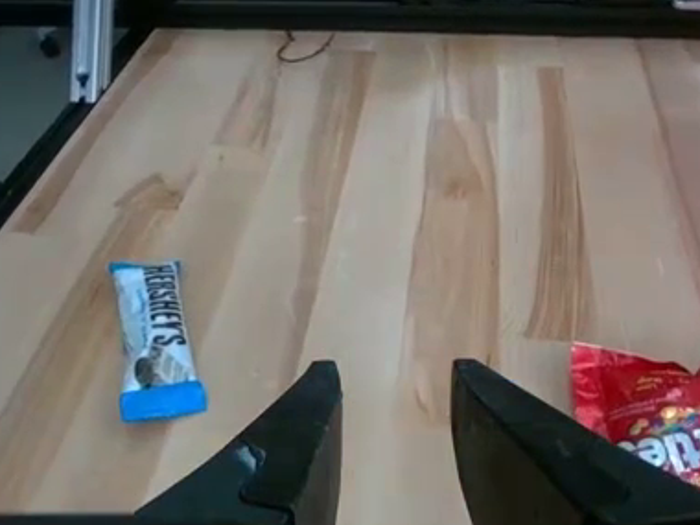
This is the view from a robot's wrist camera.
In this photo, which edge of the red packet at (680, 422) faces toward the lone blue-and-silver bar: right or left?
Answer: Left
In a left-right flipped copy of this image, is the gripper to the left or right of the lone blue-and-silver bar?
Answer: Left
